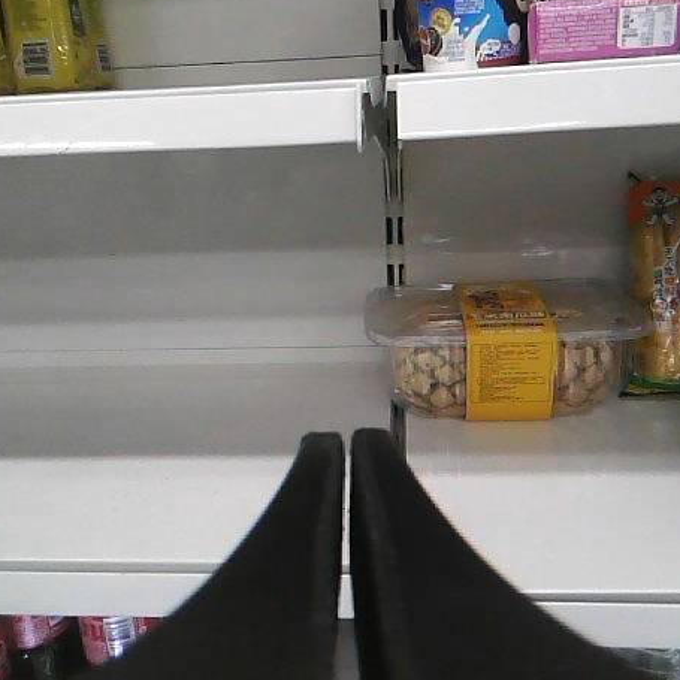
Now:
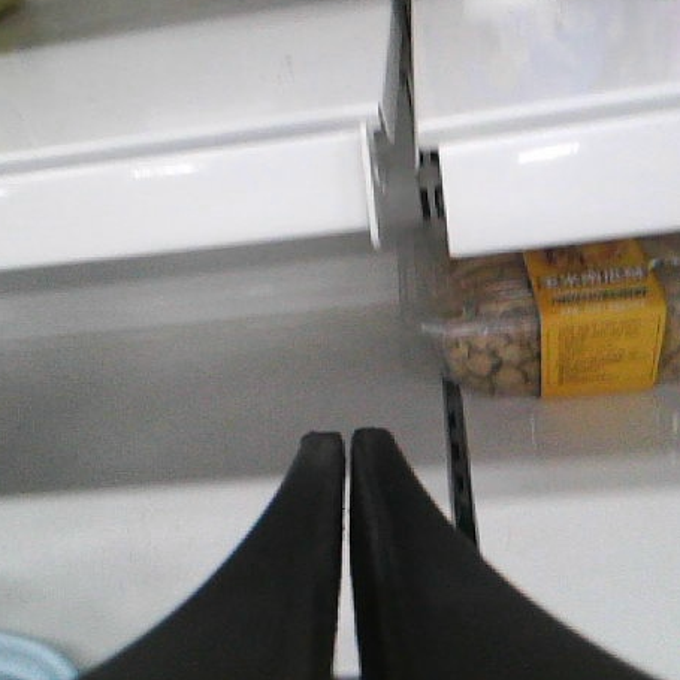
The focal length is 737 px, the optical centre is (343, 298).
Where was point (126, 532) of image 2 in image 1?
[122, 480]
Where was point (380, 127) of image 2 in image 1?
[368, 92]
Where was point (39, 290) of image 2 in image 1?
[69, 324]
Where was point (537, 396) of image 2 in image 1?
[463, 419]
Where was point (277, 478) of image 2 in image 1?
[251, 455]
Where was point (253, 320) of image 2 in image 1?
[242, 366]
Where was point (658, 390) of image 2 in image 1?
[555, 420]
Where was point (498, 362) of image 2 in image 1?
[435, 382]
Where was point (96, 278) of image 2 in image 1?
[119, 318]
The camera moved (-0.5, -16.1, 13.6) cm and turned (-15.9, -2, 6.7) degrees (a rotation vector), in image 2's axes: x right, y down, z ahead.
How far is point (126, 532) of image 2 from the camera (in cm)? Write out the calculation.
Same point in image 1: (122, 480)
Lens distortion: small
With the camera's turn undone = (122, 480) rotated by (15.9, 2, -6.7) degrees = (167, 293)
Shift in y = 293 − 532 = -239 px
Pixels from centre = 293 − 298 = -5 px
Depth = (focal length × move down − pixels from centre × move ahead) ÷ shift = (737 × (-16.1) − (-5) × 13.6) ÷ (-239) = (-11865.7 − (-68)) ÷ (-239) = -11797.7 ÷ (-239) = 49.4 cm
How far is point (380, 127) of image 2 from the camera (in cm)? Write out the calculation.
Same point in image 1: (368, 92)
Lens distortion: small
With the camera's turn undone = (368, 92) rotated by (15.9, 2, -6.7) degrees = (358, -157)
Shift in y = -157 − 127 = -284 px
Pixels from centre = -157 − 298 = -455 px
Depth = (focal length × move down − pixels from centre × move ahead) ÷ shift = (737 × (-16.1) − (-455) × 13.6) ÷ (-284) = (-11865.7 − (-6188)) ÷ (-284) = -5677.7 ÷ (-284) = 20.0 cm
